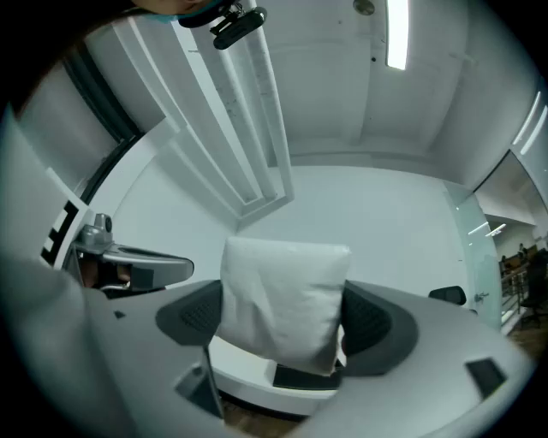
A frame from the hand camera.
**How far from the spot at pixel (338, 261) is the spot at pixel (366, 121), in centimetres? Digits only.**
264.9

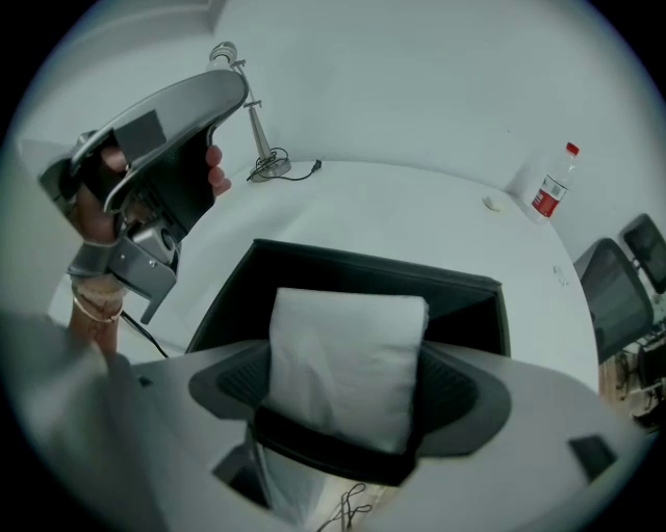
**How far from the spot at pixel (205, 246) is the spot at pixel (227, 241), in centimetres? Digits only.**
6.9

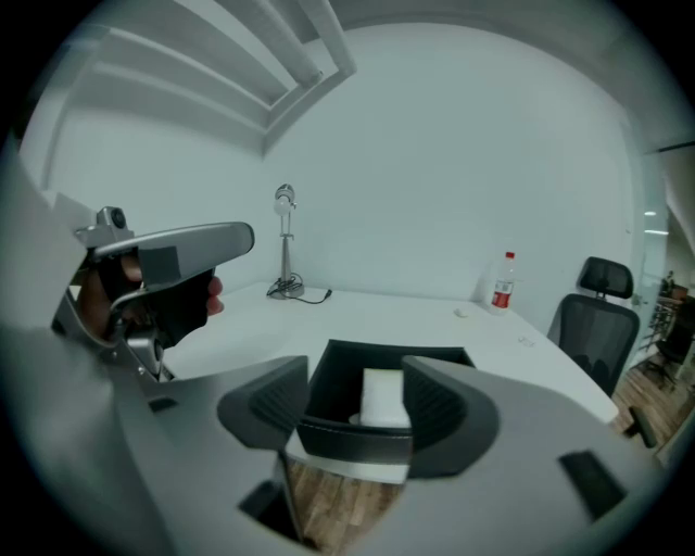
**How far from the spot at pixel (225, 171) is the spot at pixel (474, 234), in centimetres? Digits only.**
109.4

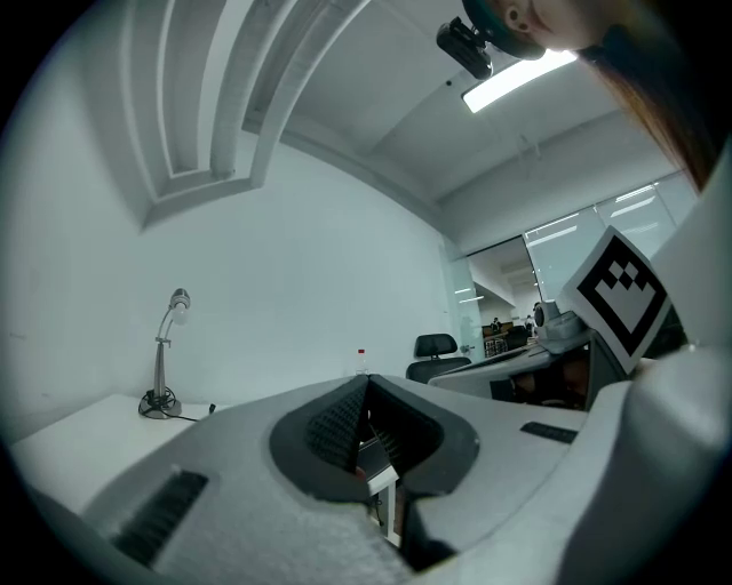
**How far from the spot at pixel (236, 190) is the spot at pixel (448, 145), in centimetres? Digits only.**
264.8

